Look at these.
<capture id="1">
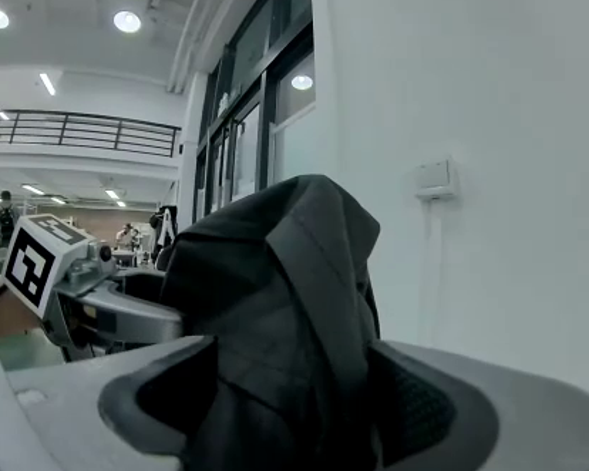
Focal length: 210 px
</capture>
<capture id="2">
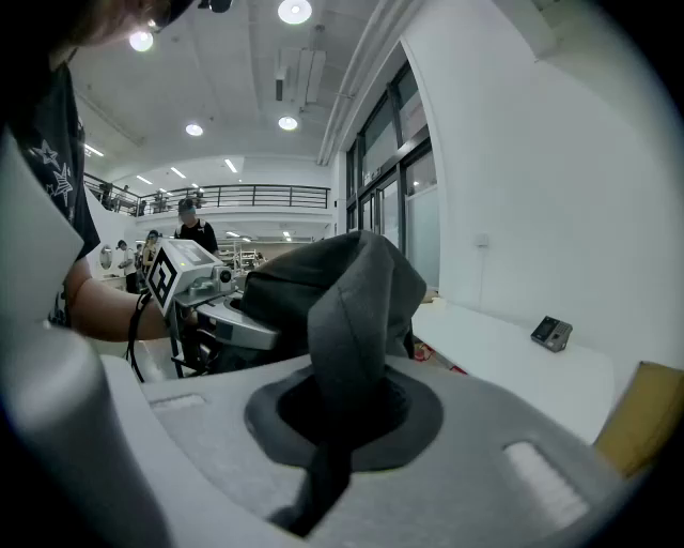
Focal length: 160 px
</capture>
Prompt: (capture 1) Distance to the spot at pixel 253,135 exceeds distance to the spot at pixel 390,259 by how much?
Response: about 147 cm

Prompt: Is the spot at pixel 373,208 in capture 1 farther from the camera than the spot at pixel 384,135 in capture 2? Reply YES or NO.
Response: NO

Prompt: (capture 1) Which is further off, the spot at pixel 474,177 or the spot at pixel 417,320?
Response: the spot at pixel 417,320

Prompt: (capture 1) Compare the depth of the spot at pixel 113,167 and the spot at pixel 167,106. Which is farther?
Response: the spot at pixel 167,106

